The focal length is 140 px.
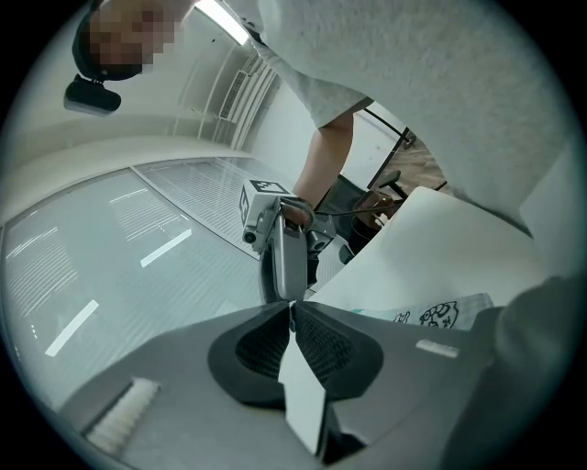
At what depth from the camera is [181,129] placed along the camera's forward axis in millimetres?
1560

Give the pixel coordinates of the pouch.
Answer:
[466, 312]

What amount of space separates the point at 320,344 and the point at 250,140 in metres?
3.212

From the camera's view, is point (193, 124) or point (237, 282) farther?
point (193, 124)

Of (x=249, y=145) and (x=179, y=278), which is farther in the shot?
(x=249, y=145)

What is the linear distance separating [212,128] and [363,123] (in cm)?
292.8

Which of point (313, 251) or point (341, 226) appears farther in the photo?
point (341, 226)

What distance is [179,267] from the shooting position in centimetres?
45.1

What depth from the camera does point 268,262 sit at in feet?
0.609

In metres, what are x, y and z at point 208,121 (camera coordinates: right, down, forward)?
(-1.514, -1.995, 1.836)

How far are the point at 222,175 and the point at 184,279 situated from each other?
1.159 metres

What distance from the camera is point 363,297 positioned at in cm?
26.2

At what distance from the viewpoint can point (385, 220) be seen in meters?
0.702

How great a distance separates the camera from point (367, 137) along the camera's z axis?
2.225 m

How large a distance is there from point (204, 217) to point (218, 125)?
8.327 ft

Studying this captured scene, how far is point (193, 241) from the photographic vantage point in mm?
568

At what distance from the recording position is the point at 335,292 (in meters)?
0.380

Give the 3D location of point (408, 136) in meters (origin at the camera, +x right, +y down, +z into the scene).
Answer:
(2.320, -1.956, 1.956)
